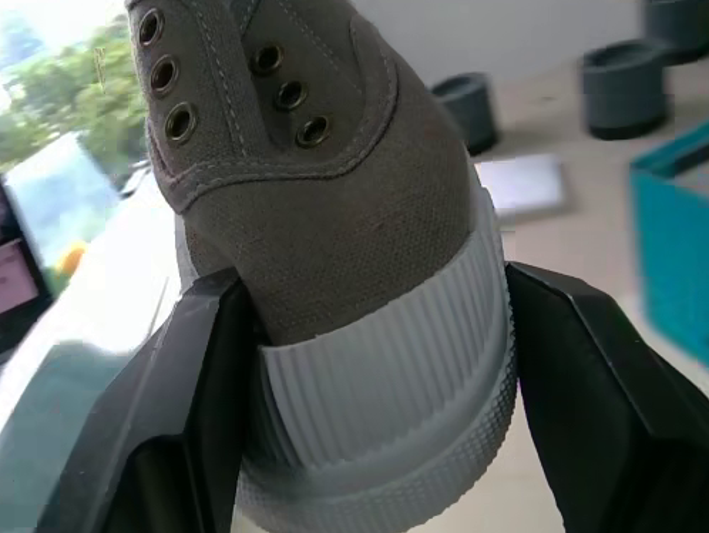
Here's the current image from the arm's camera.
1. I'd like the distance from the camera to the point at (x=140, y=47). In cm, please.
9.7
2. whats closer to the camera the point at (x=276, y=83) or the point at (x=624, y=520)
point at (x=624, y=520)
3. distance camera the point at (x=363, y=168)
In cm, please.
8.5
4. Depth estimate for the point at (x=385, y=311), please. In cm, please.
7.8
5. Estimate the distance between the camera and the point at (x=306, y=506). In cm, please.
8.2
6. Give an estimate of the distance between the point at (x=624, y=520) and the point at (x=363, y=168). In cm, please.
5.7
